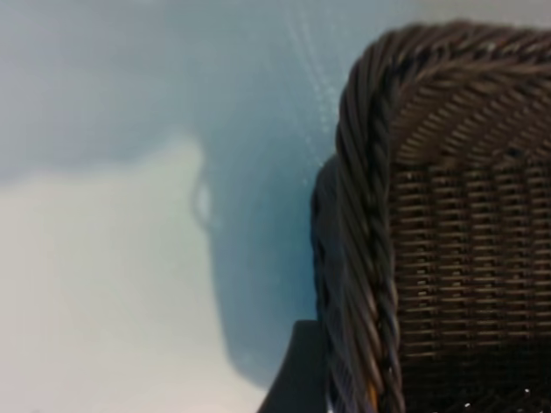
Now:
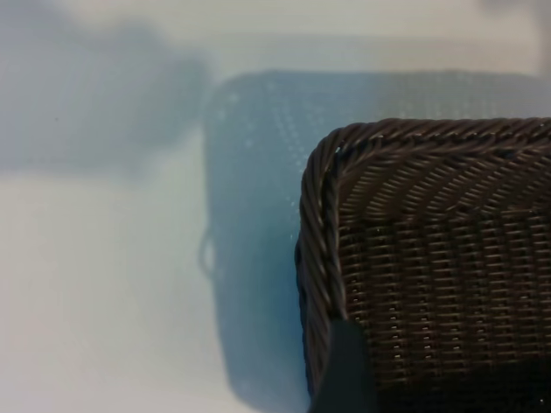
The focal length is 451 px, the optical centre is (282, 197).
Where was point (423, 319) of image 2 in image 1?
[457, 284]
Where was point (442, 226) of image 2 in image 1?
[485, 173]
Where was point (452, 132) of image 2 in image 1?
[534, 47]
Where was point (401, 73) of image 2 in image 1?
out of view
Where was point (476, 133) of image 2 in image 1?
out of view
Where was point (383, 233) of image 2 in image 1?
[416, 179]
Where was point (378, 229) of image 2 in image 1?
[409, 175]
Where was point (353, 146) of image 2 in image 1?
[412, 56]
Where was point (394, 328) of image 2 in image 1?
[422, 294]
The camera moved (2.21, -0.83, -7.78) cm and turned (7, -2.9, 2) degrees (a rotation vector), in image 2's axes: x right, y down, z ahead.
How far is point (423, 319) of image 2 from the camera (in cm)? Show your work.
In image 1: (457, 284)
Lens distortion: small
Corrected for the turn = (457, 284) rotated by (-7, 2.9, -2) degrees = (494, 338)
Shift in x = 494 - 423 = 71 px
Pixels from centre = 494 - 282 = 212 px
Depth = (focal length * move right - pixels from centre * move ahead) / shift = (451 * 2.21 - 212 * (-7.78)) / 71 = (996.71 - (-1649.36)) / 71 = 2646.07 / 71 = 37.3 cm
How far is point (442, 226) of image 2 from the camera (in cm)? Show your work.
In image 1: (485, 173)
Lens distortion: small
Corrected for the turn = (485, 173) rotated by (-7, 2.9, -2) degrees = (513, 221)
Shift in x = 513 - 442 = 71 px
Pixels from centre = 513 - 282 = 231 px
Depth = (focal length * move right - pixels from centre * move ahead) / shift = (451 * 2.21 - 231 * (-7.78)) / 71 = (996.71 - (-1797.18)) / 71 = 2793.89 / 71 = 39.4 cm
